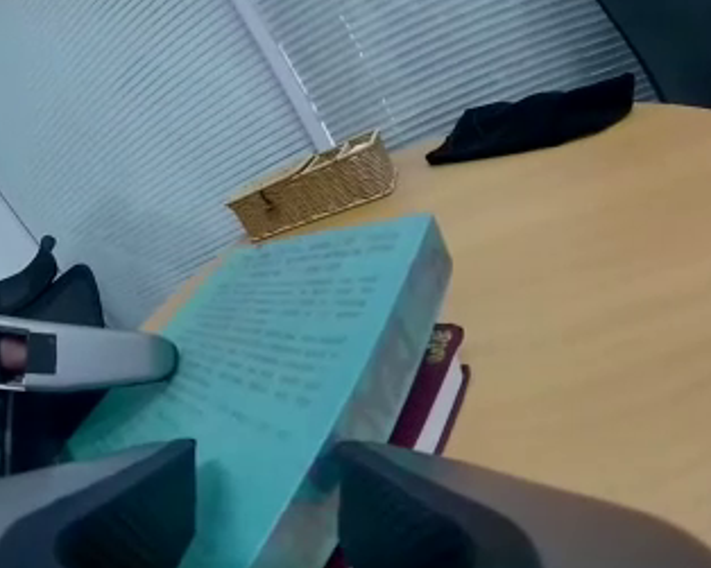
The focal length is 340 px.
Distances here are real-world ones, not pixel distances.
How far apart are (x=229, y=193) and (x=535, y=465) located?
82.6cm

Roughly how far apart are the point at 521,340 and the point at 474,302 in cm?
5.7

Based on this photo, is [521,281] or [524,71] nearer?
[521,281]

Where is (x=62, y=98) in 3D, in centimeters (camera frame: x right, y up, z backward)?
(-75.5, 50.1, -61.6)

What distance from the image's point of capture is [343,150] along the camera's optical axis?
57.5 cm

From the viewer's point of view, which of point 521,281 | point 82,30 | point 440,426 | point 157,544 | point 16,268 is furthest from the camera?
point 16,268

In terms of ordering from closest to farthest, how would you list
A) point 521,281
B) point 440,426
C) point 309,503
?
point 309,503, point 440,426, point 521,281

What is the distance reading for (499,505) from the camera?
2.39 inches

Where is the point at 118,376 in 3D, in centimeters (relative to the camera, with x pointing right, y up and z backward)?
(-10.5, -4.5, -12.9)

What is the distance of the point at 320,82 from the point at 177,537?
2.562 feet

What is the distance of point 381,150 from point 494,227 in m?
0.273

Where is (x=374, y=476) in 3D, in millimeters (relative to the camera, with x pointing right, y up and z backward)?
(6, -48, -82)

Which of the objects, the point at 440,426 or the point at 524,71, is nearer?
the point at 440,426

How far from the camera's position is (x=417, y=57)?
64.0 cm

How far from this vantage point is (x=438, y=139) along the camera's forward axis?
665mm

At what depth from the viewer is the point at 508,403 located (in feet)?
0.667

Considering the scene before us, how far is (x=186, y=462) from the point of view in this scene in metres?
0.085

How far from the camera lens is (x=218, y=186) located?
31.25 inches

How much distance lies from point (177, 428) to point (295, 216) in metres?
0.500

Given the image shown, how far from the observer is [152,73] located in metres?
0.619

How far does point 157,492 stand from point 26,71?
1.149 meters

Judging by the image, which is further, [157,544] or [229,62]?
[229,62]

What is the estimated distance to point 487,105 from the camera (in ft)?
1.934
